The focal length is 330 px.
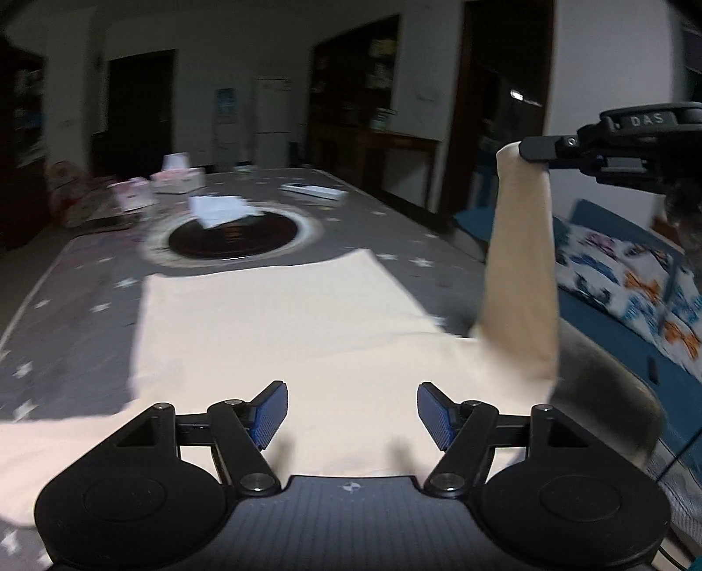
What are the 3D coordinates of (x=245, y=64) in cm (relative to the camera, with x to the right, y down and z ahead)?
(-155.0, -350.0, 351.6)

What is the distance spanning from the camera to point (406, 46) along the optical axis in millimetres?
2277

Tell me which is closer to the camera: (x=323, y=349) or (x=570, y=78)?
(x=323, y=349)

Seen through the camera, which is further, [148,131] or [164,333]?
[148,131]

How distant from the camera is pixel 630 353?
33.81 inches

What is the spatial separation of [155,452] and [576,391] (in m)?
0.33

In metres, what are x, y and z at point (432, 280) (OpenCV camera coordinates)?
(0.103, -0.037, 0.418)

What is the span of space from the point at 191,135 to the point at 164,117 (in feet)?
1.73

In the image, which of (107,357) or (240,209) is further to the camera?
(240,209)

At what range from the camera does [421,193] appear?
8.876 feet

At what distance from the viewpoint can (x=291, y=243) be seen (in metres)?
0.49

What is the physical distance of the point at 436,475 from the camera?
6.2 cm

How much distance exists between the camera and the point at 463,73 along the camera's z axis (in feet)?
6.24

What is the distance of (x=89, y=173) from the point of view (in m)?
2.70

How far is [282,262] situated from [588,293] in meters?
1.26

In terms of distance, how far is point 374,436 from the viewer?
20.5 cm

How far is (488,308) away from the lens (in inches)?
10.27

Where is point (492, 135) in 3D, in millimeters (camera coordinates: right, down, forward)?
(1589, -1986, 3110)

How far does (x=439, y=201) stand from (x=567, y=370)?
2.49 metres

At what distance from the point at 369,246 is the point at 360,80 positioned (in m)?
3.68

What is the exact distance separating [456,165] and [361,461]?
264.3 centimetres

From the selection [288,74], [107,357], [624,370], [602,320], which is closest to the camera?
[107,357]

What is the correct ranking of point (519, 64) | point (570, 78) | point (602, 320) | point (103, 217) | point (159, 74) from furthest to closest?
1. point (159, 74)
2. point (519, 64)
3. point (570, 78)
4. point (602, 320)
5. point (103, 217)
